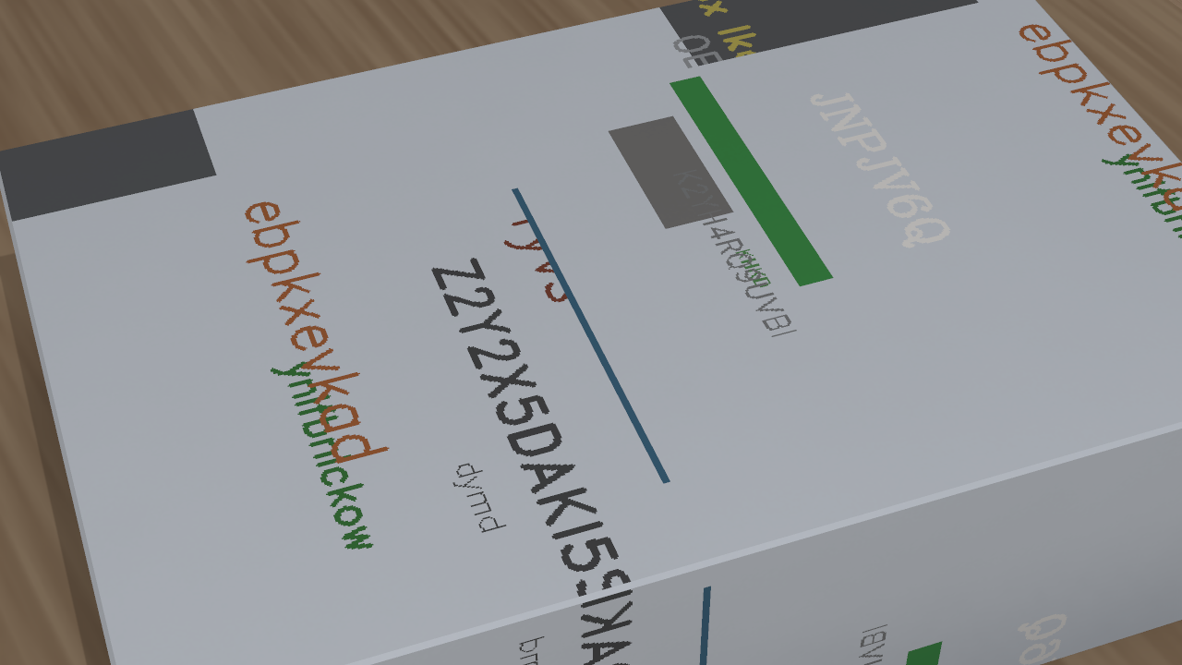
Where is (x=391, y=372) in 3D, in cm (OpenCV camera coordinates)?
(-3.6, 0.7, 35.8)

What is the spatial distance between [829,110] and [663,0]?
145mm

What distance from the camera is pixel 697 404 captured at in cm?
35.2

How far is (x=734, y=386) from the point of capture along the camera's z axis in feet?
1.165

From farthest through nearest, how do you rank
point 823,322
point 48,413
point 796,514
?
point 48,413 → point 823,322 → point 796,514

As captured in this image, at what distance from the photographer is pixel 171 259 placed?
0.380m

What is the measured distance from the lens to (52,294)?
37.3 cm

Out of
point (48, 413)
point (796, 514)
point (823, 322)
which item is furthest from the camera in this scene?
point (48, 413)

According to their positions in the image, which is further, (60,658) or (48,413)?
(48,413)

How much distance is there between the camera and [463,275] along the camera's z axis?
37.6 cm

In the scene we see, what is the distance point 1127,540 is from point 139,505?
177 mm

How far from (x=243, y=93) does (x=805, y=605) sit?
241mm

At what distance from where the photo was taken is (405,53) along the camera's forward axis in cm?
53.0

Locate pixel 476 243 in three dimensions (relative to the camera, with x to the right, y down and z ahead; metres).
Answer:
(-0.022, -0.017, 0.383)

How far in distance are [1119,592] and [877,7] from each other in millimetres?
139

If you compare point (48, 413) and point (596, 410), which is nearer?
point (596, 410)

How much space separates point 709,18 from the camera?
1.426 feet

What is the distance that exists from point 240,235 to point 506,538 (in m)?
0.093

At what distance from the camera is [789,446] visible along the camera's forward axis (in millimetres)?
345

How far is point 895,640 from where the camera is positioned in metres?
0.362

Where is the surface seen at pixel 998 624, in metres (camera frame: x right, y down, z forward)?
(0.075, 0.054, 0.371)
